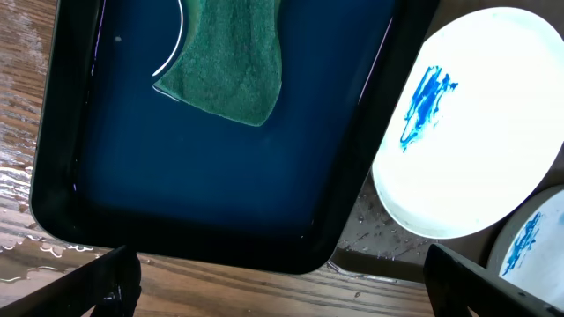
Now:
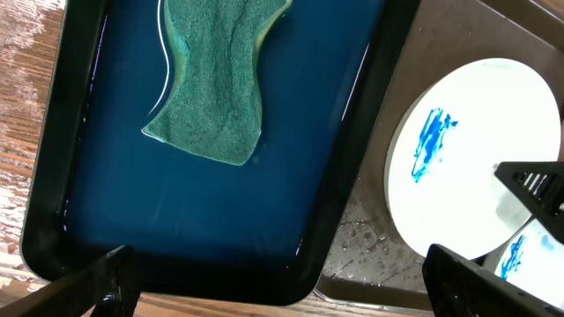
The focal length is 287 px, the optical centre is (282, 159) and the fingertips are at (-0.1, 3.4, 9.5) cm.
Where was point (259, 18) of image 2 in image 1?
out of view
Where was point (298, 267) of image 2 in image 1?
[313, 237]
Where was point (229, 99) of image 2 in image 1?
[247, 54]
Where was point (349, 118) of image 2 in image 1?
[375, 78]
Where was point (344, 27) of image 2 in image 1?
out of view
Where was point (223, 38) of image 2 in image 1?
out of view
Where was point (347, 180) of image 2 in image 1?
[370, 147]
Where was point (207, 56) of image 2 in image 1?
[224, 2]
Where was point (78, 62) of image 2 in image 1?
[84, 8]
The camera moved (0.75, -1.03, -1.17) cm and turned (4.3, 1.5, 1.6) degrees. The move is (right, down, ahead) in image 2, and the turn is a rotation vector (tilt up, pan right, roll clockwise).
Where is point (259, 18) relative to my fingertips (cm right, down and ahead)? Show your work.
Match in image 1: out of view, so can't triangulate
Depth by eye ≈ 16.9 cm
Right of the camera = (x − centre x) × depth ÷ focal length = (259 − 282) × 16.9 ÷ 287 = -1.4 cm
Down from the camera = (y − centre y) × depth ÷ focal length = (18 − 159) × 16.9 ÷ 287 = -8.3 cm
Offset = (right, down, depth) − fingertips = (-1.4, -8.3, 16.9) − (-0.1, 3.4, 9.5) = (-1.3, -11.7, 7.4) cm
Between the fingers? no
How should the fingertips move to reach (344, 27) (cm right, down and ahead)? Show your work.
Match in image 1: out of view, so can't triangulate
Depth by eye ≈ 20.9 cm
Right of the camera = (x − centre x) × depth ÷ focal length = (344 − 282) × 20.9 ÷ 287 = 4.5 cm
Down from the camera = (y − centre y) × depth ÷ focal length = (27 − 159) × 20.9 ÷ 287 = -9.6 cm
Offset = (right, down, depth) − fingertips = (4.5, -9.6, 20.9) − (-0.1, 3.4, 9.5) = (4.6, -13.0, 11.4) cm
Between the fingers? no
